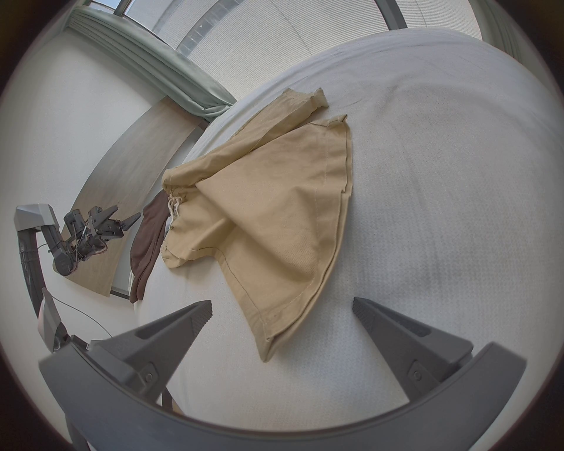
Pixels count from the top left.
Measured from the camera, is the surface at (270,161) farther than the surface at (307,291)? yep
what is distance of the surface at (388,271) to the camera 0.074 m
The surface at (312,195) or the surface at (262,163): which one is farther away from the camera? the surface at (262,163)
